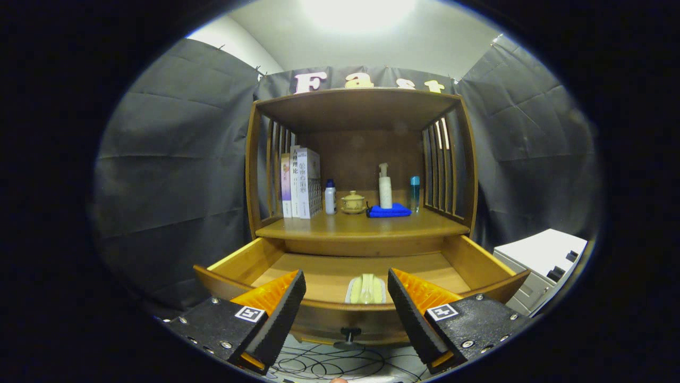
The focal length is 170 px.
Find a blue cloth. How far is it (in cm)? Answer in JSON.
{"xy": [376, 211], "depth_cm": 54.6}
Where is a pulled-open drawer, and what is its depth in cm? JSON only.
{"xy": [459, 267], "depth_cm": 31.8}
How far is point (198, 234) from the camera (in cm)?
67.0
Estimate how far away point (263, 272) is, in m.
0.373
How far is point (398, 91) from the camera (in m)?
0.321
